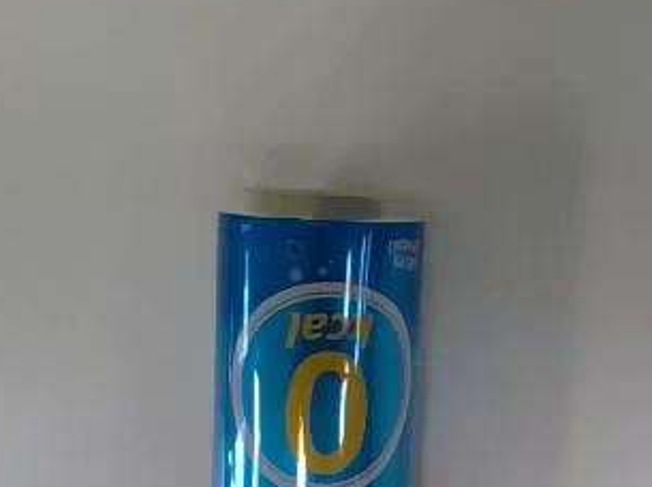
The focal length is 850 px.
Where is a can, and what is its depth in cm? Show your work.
Pixel: (317, 330)
Edges: (214, 461), (408, 466)
Size in the image = √((408 − 214)² + (466 − 461)²) = 194 px
Real size ≈ 4.8 cm
Depth = focal length × real size ÷ size in the image = 850 × 4.8 ÷ 194 = 21.0 cm
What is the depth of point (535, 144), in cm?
22.5
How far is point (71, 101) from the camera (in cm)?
26.3
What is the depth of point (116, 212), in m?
0.26
